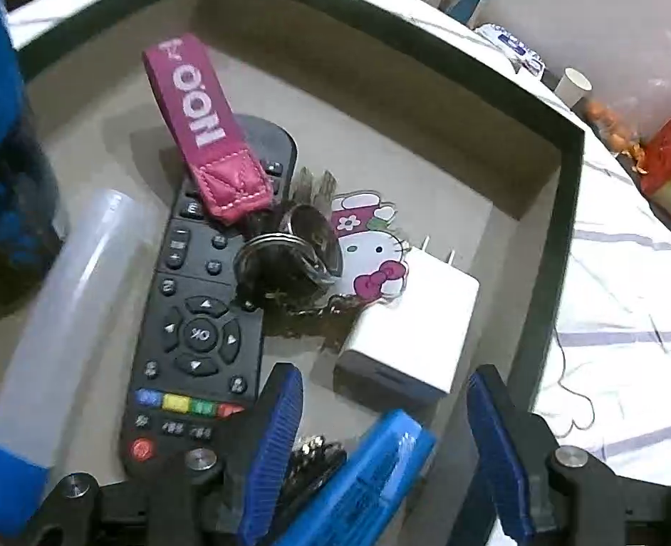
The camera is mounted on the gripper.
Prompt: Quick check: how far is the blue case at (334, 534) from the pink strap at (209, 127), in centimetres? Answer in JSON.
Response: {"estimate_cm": 14.6}

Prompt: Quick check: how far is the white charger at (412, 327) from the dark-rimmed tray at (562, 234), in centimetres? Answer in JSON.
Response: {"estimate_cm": 7.5}

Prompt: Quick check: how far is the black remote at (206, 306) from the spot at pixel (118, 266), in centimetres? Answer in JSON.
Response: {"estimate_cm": 3.6}

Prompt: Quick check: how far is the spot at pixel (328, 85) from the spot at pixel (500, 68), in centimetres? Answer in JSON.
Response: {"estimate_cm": 15.8}

